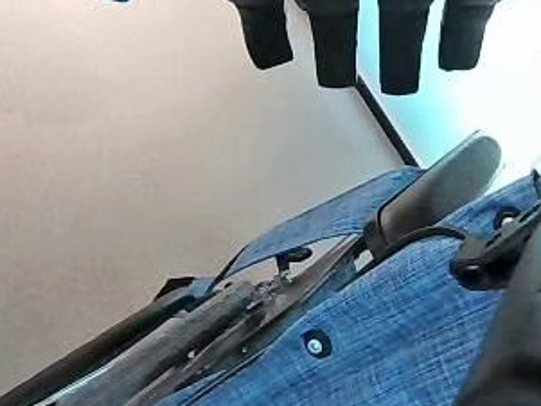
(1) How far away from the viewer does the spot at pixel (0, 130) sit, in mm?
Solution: Its depth is about 618 millimeters.
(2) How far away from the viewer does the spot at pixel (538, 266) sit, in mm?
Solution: Its depth is about 84 millimeters.
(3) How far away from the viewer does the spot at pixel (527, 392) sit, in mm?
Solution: Its depth is about 61 millimeters.
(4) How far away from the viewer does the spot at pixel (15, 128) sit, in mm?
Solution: Its depth is about 629 millimeters.
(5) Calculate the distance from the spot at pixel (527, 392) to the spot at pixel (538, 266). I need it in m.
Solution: Around 0.030 meters, point to point.
